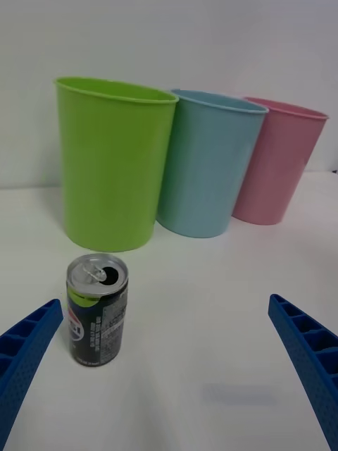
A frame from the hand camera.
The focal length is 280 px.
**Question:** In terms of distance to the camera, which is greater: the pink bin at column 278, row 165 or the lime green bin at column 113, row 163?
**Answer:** pink bin

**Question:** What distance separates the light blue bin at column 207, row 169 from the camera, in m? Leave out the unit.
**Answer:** 0.421

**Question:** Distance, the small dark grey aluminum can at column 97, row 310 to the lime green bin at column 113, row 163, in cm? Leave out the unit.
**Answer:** 18.9

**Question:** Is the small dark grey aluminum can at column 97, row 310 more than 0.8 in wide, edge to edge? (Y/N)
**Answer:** Y

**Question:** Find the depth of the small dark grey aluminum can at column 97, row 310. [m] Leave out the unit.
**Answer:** 0.226

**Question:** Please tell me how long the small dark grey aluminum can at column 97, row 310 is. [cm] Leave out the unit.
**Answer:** 11.0

